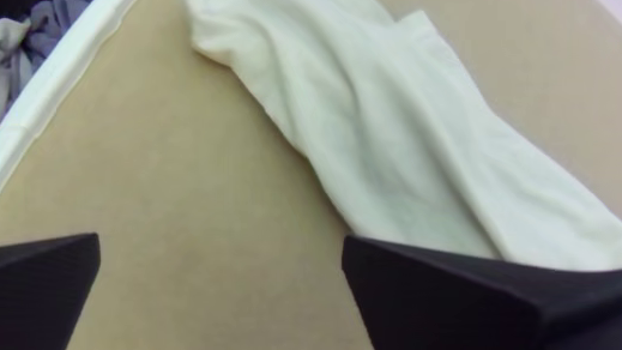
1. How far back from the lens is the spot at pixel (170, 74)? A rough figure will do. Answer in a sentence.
The spot at pixel (170, 74) sits 25 centimeters from the camera.
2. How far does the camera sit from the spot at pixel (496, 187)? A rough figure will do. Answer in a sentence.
In camera coordinates, the spot at pixel (496, 187) has a depth of 25 centimeters.
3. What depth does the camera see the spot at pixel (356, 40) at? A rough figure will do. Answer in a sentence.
The distance from the camera to the spot at pixel (356, 40) is 24 centimeters.
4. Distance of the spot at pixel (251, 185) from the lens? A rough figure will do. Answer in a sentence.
The camera sees the spot at pixel (251, 185) at a depth of 25 centimeters.
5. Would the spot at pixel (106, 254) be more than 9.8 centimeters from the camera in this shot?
Yes.
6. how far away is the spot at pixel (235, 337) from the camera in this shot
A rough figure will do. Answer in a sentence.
The camera is separated from the spot at pixel (235, 337) by 23 centimeters.
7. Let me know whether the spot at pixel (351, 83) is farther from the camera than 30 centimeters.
No.
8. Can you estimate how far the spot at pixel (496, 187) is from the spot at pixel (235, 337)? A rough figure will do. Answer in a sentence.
The Euclidean distance from the spot at pixel (235, 337) to the spot at pixel (496, 187) measures 19 centimeters.
